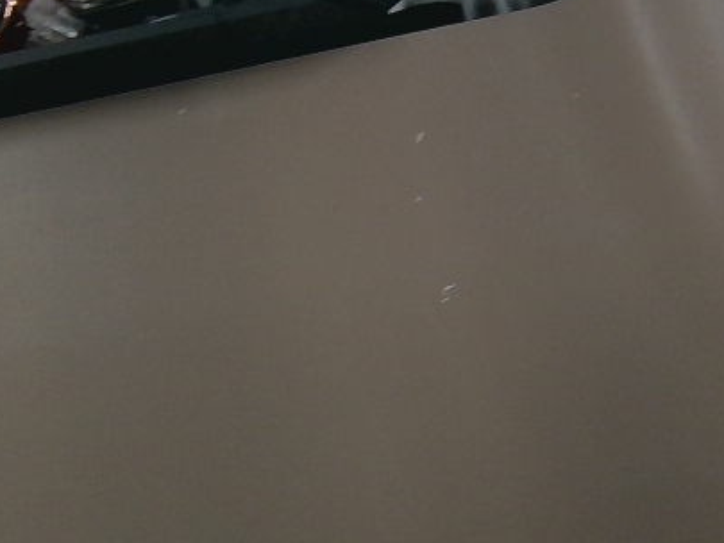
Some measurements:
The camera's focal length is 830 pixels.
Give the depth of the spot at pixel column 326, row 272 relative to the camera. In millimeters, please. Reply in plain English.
The camera is separated from the spot at pixel column 326, row 272 by 528 mm.
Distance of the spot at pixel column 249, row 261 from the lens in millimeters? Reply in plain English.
The image puts the spot at pixel column 249, row 261 at a depth of 537 mm.
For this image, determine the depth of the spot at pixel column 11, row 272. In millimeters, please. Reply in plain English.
The distance between the camera and the spot at pixel column 11, row 272 comes out to 560 mm.
